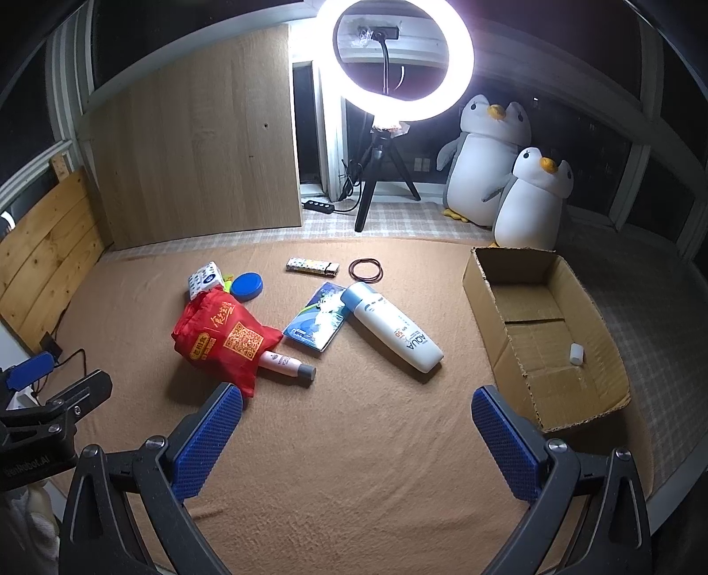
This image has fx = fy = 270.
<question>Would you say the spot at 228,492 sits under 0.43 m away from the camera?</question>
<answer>yes</answer>
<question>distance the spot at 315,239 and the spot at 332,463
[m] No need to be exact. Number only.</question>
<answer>0.37</answer>
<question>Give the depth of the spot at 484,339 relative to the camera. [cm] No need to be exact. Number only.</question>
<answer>32</answer>
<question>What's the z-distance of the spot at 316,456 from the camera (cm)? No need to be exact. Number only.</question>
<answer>24</answer>
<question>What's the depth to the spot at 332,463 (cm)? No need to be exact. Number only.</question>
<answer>24</answer>
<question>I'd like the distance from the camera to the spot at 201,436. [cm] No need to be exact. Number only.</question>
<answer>7</answer>
